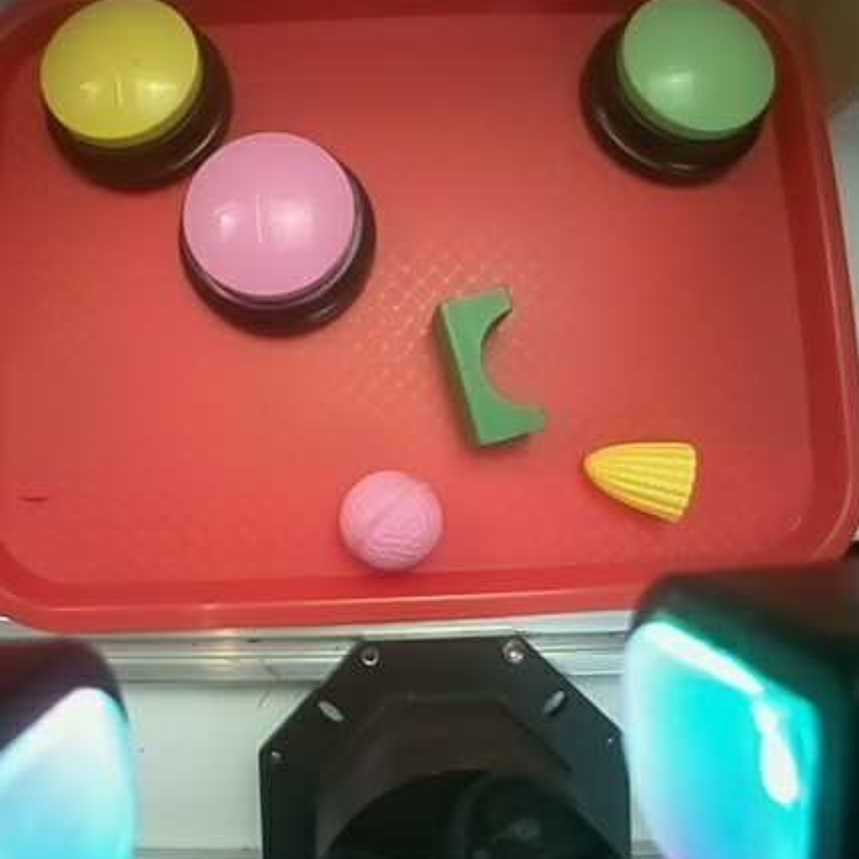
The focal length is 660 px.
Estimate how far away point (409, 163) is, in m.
0.302
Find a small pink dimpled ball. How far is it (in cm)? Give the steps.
Position in the image: (391, 521)
Edges: (339, 521), (441, 521)
Span in pixels = 441 − 339 = 102 px
Real span ≈ 4.0 cm
Depth = focal length × real span / span in pixels = 660 × 4.0 / 102 = 25.9 cm
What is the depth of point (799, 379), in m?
0.297
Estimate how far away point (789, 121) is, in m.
0.302
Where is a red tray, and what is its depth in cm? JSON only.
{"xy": [177, 453], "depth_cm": 29.0}
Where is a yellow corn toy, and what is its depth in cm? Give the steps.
Position in the image: (645, 479)
Edges: (593, 482), (695, 482)
Span in pixels = 695 − 593 = 102 px
Real span ≈ 4.0 cm
Depth = focal length × real span / span in pixels = 660 × 4.0 / 102 = 25.9 cm
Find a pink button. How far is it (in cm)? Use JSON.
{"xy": [271, 223], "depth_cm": 26.6}
